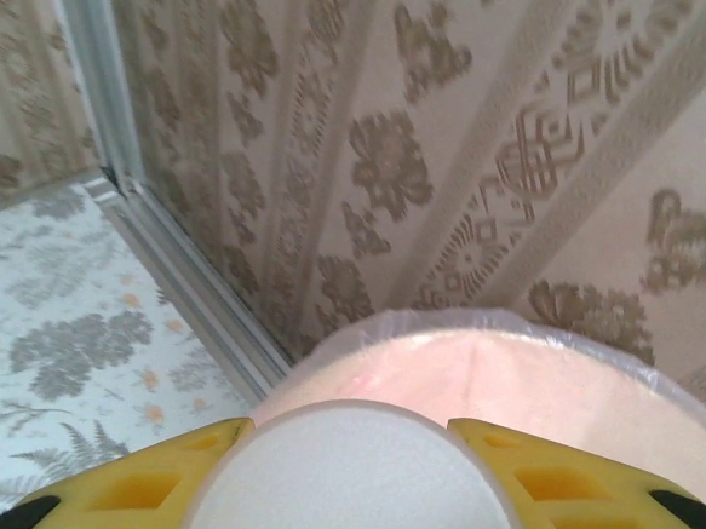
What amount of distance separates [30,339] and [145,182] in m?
0.263

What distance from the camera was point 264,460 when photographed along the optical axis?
6.1cm

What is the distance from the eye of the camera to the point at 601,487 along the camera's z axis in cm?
6.5

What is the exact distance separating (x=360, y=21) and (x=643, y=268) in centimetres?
17.8

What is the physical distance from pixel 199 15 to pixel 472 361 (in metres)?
0.319

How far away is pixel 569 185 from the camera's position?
201mm

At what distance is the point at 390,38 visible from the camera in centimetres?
23.2

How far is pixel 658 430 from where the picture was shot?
20.2cm

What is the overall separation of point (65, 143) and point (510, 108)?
1.890 feet

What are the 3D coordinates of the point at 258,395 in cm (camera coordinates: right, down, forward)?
(-9.7, 13.4, 48.6)

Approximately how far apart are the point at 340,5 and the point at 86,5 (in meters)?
0.366

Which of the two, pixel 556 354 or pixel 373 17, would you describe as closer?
pixel 556 354

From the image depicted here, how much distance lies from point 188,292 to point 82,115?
26.1 centimetres

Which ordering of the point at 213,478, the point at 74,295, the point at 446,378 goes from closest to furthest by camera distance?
the point at 213,478 < the point at 446,378 < the point at 74,295

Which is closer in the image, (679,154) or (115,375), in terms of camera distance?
(679,154)

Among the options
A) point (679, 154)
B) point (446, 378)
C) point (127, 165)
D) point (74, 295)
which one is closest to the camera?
point (679, 154)

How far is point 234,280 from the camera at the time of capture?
1.872ft

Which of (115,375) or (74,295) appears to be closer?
(115,375)

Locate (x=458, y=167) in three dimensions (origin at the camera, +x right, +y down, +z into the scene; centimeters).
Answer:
(5.3, -4.9, 24.0)

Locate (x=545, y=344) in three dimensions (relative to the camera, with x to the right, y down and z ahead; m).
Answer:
(0.087, 0.036, 0.214)

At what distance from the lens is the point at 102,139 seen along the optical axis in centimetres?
60.4

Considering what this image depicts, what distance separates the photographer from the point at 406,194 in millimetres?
276

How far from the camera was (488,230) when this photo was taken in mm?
245
